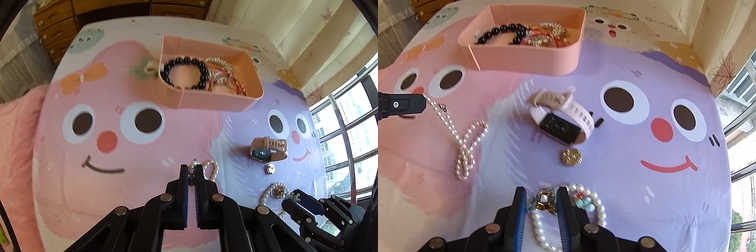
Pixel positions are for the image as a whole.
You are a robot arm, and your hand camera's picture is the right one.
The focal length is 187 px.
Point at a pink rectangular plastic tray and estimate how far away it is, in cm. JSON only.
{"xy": [528, 61], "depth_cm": 22.5}
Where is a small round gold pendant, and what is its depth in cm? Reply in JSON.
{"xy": [571, 157], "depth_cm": 18.8}
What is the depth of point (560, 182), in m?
0.184
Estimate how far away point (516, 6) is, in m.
0.263
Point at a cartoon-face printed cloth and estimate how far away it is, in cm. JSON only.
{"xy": [648, 153], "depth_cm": 18.6}
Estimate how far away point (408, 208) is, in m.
0.184
